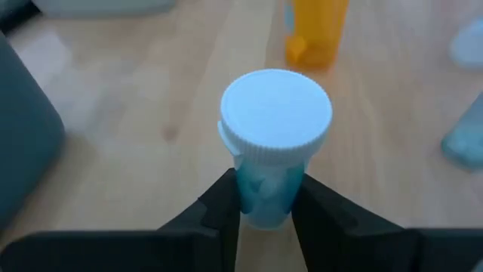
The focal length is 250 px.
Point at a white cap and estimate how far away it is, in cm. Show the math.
Location: (274, 124)
Endpoints: (221, 117), (331, 117)
Size in pixels = 331 − 221 = 110 px
True size ≈ 2.5 cm
Distance from the camera = focal length × true size / size in pixels = 250 × 2.5 / 110 = 5.7 cm
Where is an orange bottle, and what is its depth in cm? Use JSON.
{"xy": [314, 16], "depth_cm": 14.5}
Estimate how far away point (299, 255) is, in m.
0.105
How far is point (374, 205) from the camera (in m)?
0.115
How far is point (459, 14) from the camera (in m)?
0.210
